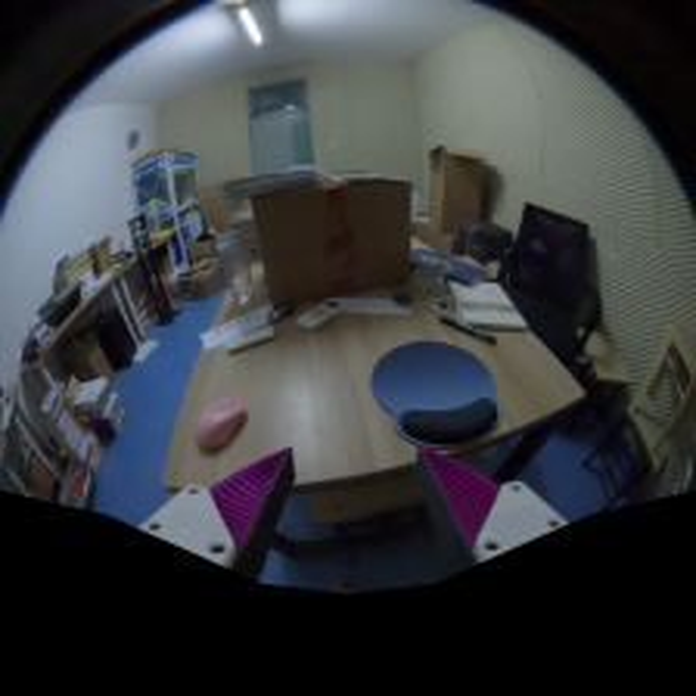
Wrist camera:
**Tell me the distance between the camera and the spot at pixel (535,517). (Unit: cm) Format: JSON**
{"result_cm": 6.4}

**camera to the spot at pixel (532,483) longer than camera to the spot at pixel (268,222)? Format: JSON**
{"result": true}

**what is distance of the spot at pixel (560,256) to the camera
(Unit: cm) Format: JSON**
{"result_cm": 108.5}

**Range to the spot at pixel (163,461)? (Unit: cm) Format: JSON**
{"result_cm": 108.3}

